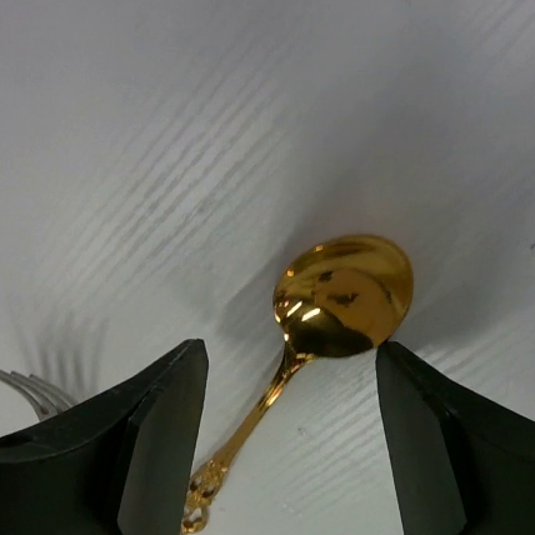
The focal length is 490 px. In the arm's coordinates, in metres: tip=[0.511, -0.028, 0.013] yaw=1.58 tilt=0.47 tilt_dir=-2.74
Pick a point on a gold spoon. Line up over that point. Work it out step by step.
Gold spoon: pixel (343, 296)
Going straight down, the gripper lands at: (290, 350)
Gap right in the image ≈ 0.016 m
Gap up in the image ≈ 0.021 m
Image right, in the arm's axes = (cos(yaw), sin(yaw)) = (cos(1.58), sin(1.58)) = (-0.009, 1.000)
Image up, in the arm's axes = (-sin(yaw), cos(yaw)) = (-1.000, -0.009)
Move = gap right × image right + gap up × image up = 0.016 × (-0.009, 1.000) + 0.021 × (-1.000, -0.009) = (-0.021, 0.016) m
Goal = tip + move = (0.511, -0.028) + (-0.021, 0.016) = (0.490, -0.012) m
Distance to move = √((-0.021)² + 0.016²) = 0.026 m
Lined up to begin with (within 0.02 m)? 0.026 ≥ 0.02, so no
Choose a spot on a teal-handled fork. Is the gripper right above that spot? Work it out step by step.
Teal-handled fork: pixel (20, 383)
Going straight down, the gripper lands at: (290, 350)
Gap right in the image ≈ -0.105 m
Gap up in the image ≈ -0.029 m
Image right, in the arm's axes = (cos(yaw), sin(yaw)) = (cos(1.58), sin(1.58)) = (-0.009, 1.000)
Image up, in the arm's axes = (-sin(yaw), cos(yaw)) = (-1.000, -0.009)
Move = gap right × image right + gap up × image up = -0.105 × (-0.009, 1.000) + (-0.029) × (-1.000, -0.009) = (0.030, -0.105) m
Goal = tip + move = (0.511, -0.028) + (0.030, -0.105) = (0.541, -0.133) m
Distance to move = √(0.030² + (-0.105)²) = 0.109 m
Lined up (within 0.02 m)? 0.109 ≥ 0.02, so no
